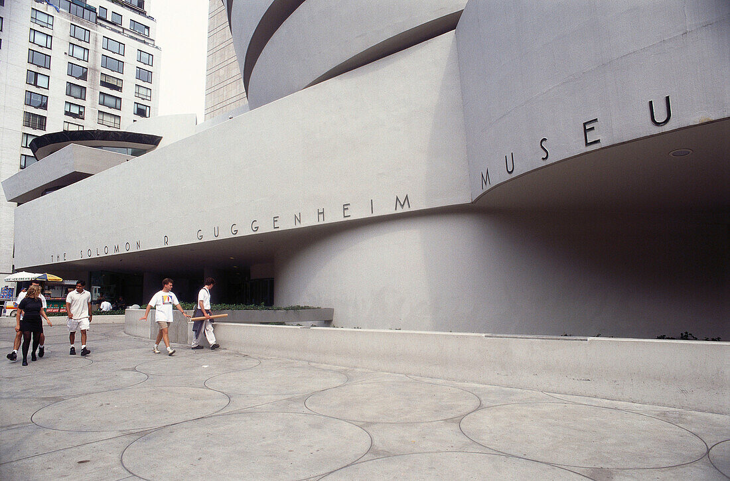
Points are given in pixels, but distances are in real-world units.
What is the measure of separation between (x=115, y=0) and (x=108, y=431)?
2785 inches

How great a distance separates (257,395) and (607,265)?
32.9 ft

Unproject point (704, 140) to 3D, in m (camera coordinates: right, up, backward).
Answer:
(5.34, 1.58, -7.07)

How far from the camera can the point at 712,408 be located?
5.52 metres

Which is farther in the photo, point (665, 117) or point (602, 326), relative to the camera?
point (602, 326)

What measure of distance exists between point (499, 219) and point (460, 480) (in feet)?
30.9

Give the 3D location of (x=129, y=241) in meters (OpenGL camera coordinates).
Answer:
(-12.39, -0.03, -23.66)

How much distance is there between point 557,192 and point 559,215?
79.9 inches

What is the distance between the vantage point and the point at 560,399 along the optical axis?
6.22 meters

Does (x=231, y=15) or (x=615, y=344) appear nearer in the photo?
(x=615, y=344)

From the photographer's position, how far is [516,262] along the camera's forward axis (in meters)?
12.0

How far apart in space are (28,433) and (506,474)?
480cm

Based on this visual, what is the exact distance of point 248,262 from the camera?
27.1 metres

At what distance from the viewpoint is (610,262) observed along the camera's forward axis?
1216 centimetres

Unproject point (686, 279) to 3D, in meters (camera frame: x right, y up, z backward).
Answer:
(8.74, -1.06, -12.21)

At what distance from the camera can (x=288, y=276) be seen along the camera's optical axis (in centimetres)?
1831

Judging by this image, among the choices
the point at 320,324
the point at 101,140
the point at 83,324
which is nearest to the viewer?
the point at 83,324

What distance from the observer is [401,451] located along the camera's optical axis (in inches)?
164

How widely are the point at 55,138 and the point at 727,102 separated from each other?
40038mm

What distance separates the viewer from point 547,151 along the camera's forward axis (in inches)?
334

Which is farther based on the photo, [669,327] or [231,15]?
[231,15]

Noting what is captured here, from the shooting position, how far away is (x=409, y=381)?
7.53 meters

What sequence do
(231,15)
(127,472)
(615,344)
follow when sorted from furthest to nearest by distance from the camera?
(231,15)
(615,344)
(127,472)
